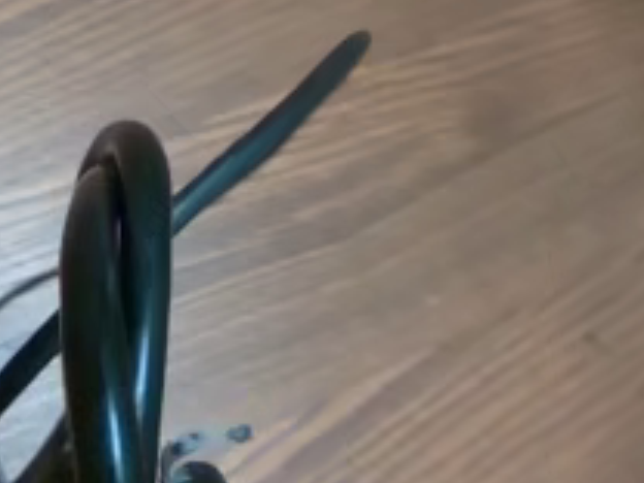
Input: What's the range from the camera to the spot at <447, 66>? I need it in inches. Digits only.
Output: 24.9
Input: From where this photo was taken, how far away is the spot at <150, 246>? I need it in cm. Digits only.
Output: 9.8
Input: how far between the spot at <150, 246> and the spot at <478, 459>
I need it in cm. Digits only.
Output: 48.7
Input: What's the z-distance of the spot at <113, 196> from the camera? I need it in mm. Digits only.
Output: 99
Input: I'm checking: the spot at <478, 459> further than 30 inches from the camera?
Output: No
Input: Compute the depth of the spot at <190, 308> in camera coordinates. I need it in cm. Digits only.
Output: 52.5
